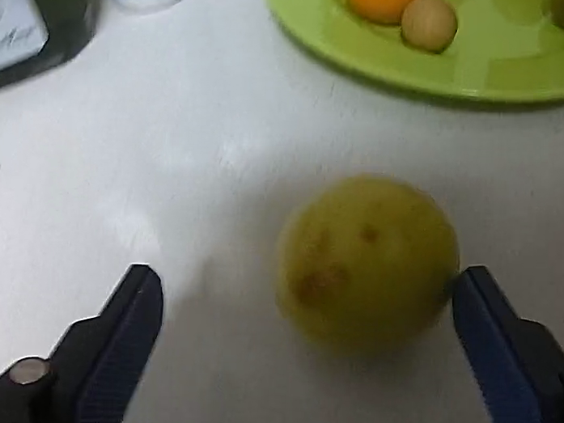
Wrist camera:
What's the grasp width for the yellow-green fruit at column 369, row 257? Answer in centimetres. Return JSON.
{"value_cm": 4.3}
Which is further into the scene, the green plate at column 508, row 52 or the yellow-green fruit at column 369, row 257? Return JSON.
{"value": "green plate"}
